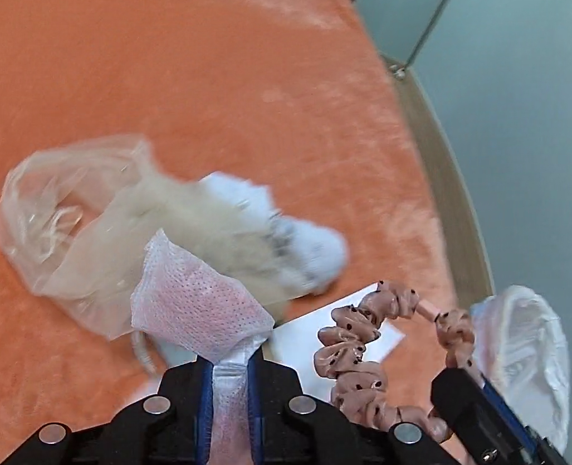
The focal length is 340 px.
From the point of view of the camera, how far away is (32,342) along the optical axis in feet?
0.556

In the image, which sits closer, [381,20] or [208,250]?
[208,250]

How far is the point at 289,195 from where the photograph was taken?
323 millimetres

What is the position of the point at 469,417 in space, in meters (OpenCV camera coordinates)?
(0.069, 0.063, 0.097)

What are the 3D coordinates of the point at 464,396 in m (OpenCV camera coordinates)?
(0.069, 0.058, 0.105)

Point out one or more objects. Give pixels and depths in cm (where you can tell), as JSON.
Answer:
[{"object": "orange blanket", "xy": [62, 55], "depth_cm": 31.2}, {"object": "white perforated wipe", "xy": [198, 311], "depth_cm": 9.7}, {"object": "clear plastic bag", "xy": [62, 222]}]

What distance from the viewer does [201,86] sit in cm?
36.1

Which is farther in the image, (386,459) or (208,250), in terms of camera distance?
(208,250)

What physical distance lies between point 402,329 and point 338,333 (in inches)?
6.99

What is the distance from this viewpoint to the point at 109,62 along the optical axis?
33.1 cm

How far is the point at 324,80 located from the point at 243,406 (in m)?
0.471

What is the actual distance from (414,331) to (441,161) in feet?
4.699

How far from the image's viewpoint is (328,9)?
2.279 feet

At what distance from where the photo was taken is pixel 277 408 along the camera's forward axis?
7.8 cm

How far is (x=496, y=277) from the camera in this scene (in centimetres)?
111.7

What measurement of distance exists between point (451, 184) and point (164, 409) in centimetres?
159.2

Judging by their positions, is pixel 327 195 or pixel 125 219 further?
pixel 327 195

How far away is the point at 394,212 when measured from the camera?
0.373 meters
